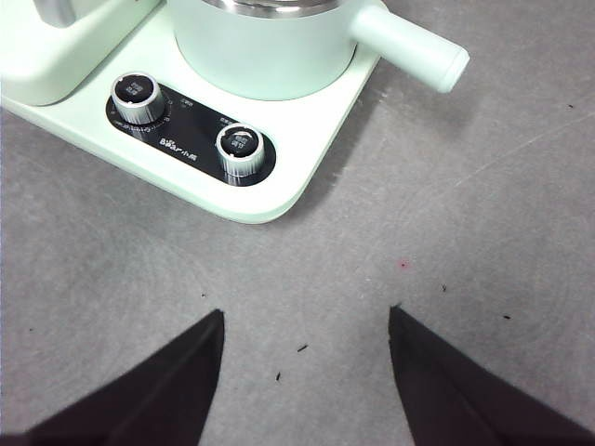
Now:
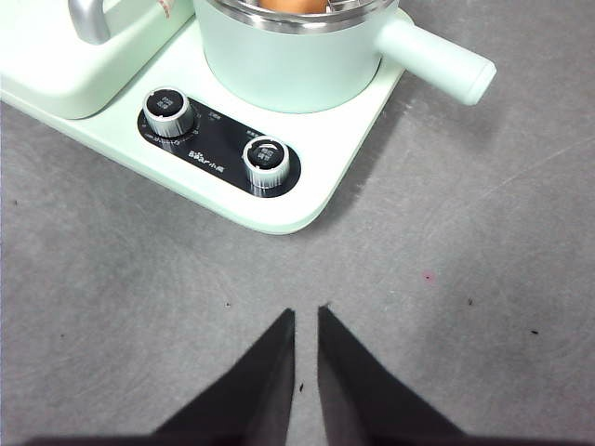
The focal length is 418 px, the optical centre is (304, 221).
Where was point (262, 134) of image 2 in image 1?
[236, 121]
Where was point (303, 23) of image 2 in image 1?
[276, 7]
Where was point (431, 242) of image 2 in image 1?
[407, 230]
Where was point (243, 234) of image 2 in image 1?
[218, 224]
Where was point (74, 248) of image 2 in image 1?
[42, 240]
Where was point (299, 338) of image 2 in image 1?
[276, 328]
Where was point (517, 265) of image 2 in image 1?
[490, 251]
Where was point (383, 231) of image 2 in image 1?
[359, 220]
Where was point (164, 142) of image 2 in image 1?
[134, 129]
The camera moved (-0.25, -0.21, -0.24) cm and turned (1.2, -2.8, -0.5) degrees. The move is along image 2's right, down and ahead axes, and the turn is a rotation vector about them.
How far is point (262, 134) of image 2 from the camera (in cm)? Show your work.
Same point in image 1: (236, 121)
Lens distortion: small
Corrected for the turn = (236, 121) rotated by (-1.2, 2.8, 0.5) degrees = (258, 130)
Disparity in x = 258 - 262 = -4 px, too small to triangulate
Estimated depth ≈ 32.7 cm
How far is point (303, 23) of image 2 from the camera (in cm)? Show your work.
Same point in image 1: (276, 7)
Lens distortion: small
Corrected for the turn = (276, 7) rotated by (-1.2, 2.8, 0.5) degrees = (298, 18)
Disparity in x = 298 - 303 = -5 px, too small to triangulate
Estimated depth ≈ 26.4 cm
